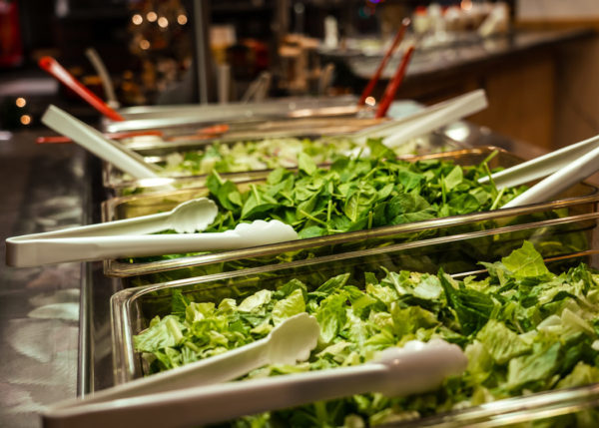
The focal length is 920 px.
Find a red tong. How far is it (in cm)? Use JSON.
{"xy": [396, 76], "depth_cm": 112.1}
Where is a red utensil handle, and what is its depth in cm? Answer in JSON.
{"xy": [383, 62], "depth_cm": 118.5}
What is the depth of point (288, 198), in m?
0.809
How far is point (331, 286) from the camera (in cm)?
70.6
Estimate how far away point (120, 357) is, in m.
0.626
